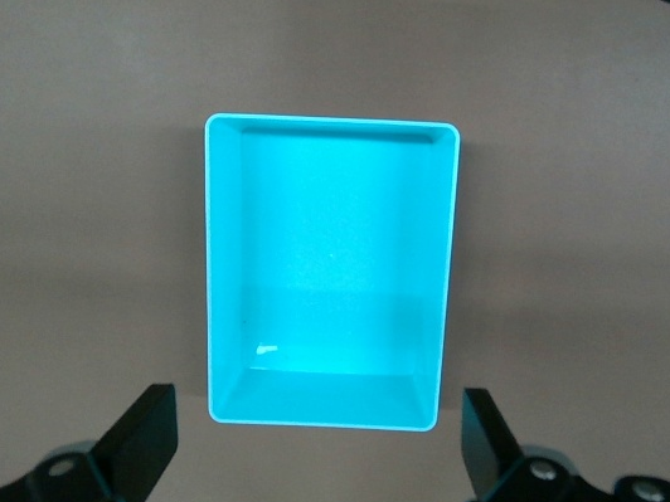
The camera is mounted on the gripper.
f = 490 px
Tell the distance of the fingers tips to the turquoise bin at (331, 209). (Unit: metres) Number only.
0.414
